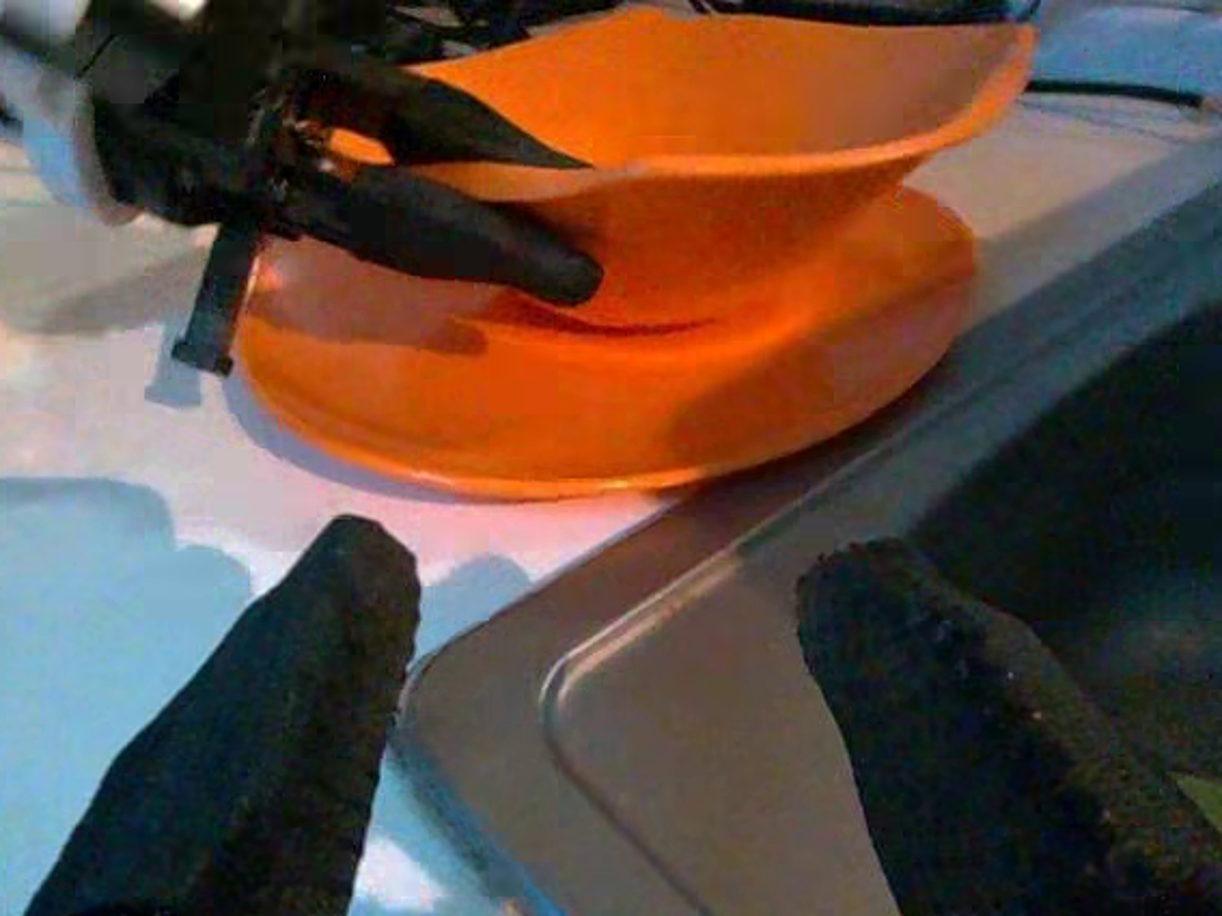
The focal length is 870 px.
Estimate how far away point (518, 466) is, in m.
0.206
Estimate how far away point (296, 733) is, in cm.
6.6
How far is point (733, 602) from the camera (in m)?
0.187
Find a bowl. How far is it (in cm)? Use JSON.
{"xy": [742, 134], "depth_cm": 29.5}
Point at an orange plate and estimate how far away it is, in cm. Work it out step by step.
Pixel: (451, 386)
Edge pixels: (250, 385), (961, 323)
Size in pixels = sqrt((961 - 250)**2 + (385 - 323)**2) = 714 px
Physical size ~ 19.9 cm
Depth = focal length * physical size / size in pixels = 870 * 19.9 / 714 = 24.2 cm
